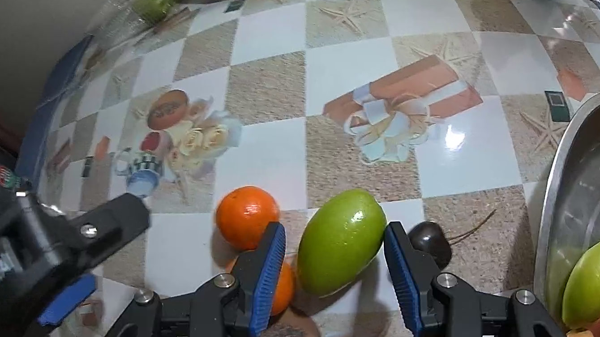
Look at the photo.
1. how wide is the oval green fruit @ (341, 239), more than 7.7 centimeters?
No
2. If I'm looking through this camera, how far away is the oval green fruit @ (341, 239)? Tell me briefly.
Maybe 11.3 centimeters.
